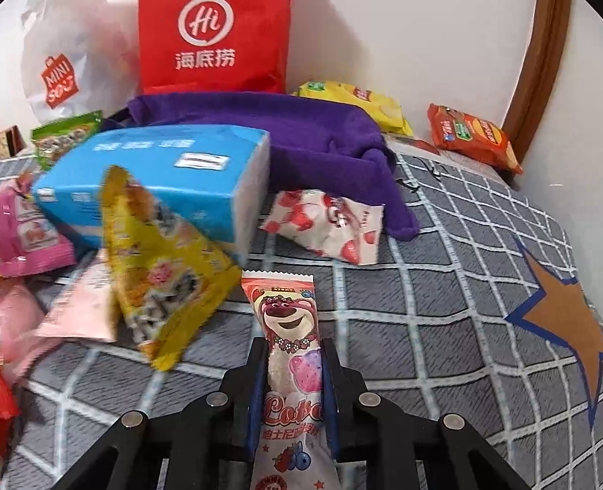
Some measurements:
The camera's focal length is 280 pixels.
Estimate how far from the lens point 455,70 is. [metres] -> 0.39 m
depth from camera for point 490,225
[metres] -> 0.24 m
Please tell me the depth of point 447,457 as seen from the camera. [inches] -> 2 in
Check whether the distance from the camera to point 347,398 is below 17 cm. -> Yes
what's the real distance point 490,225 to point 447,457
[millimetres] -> 254 mm
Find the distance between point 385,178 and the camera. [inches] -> 8 in
